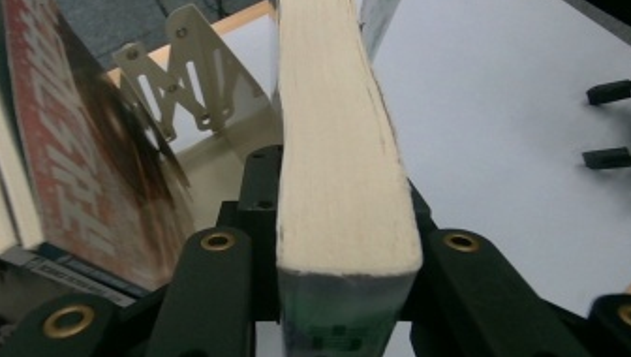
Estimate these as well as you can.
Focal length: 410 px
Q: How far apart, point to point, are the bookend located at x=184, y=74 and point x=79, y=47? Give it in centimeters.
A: Best guess: 10.3 centimeters.
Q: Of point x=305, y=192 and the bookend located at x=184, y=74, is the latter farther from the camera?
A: yes
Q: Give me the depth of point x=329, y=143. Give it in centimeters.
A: About 7.8 centimeters.
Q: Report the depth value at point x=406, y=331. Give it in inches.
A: Roughly 14.6 inches.
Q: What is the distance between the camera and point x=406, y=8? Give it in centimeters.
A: Its depth is about 57.4 centimeters.
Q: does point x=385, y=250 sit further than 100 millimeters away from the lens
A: no
